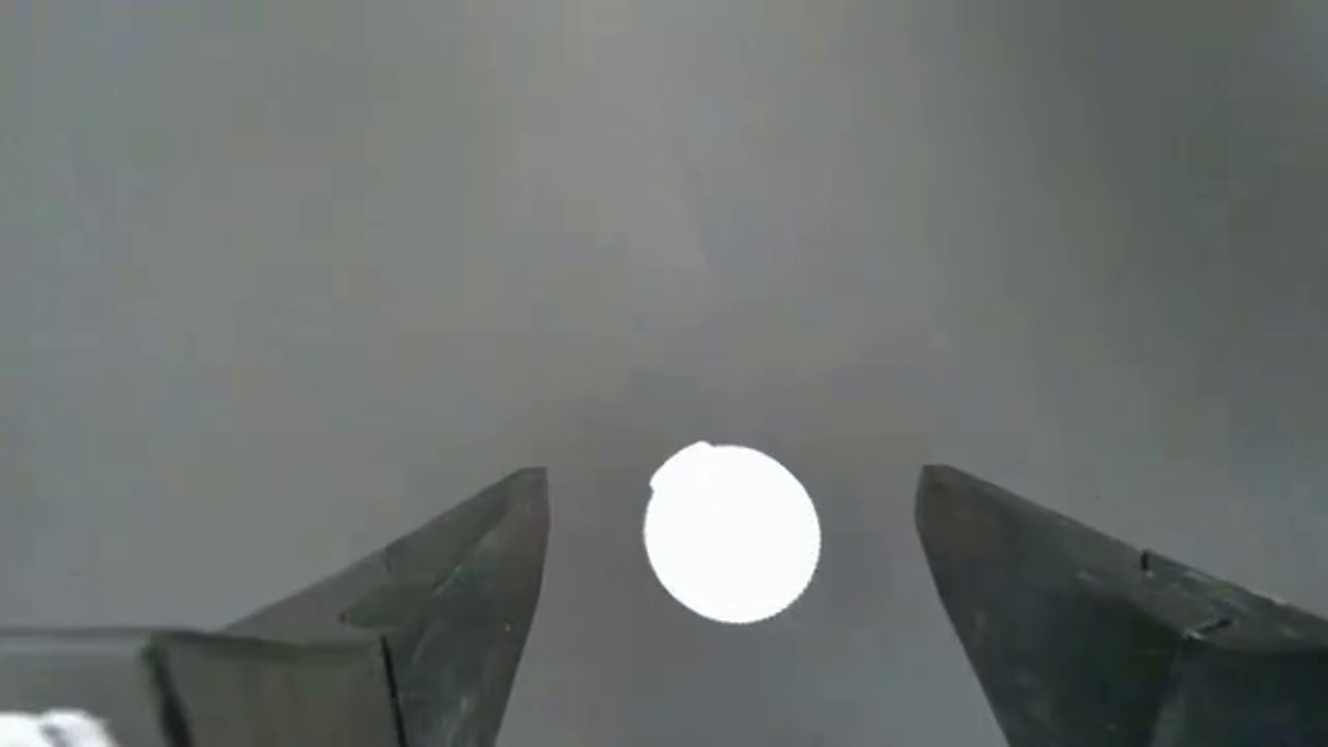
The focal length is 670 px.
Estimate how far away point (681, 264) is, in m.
0.172
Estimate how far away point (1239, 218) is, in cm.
17.5
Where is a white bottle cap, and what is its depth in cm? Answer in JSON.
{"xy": [731, 532], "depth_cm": 10.8}
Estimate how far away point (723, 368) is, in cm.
17.0
